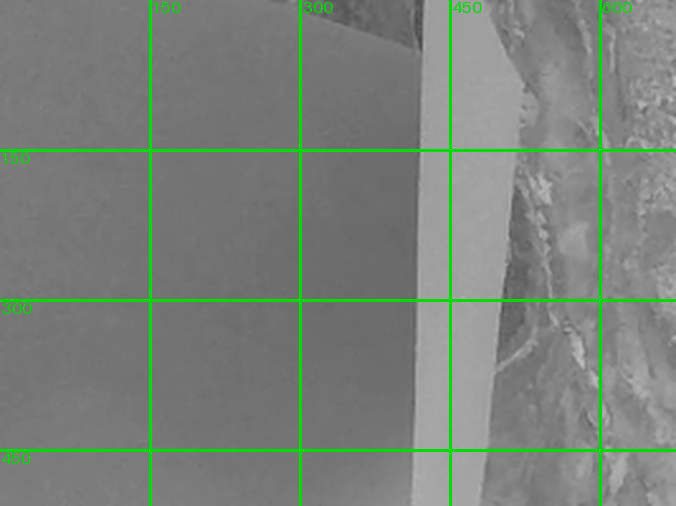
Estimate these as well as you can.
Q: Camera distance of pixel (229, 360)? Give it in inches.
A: 5.7 in
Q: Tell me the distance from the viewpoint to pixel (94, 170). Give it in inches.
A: 5.2 in
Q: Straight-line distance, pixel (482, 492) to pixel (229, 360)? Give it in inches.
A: 2.5 in
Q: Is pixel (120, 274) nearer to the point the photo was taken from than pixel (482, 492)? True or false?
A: True
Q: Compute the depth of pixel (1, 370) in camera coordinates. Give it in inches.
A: 5.0 in
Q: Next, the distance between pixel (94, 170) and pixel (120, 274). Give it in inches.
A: 0.5 in
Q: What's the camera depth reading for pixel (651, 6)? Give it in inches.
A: 8.2 in
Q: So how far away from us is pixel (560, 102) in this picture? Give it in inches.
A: 7.5 in
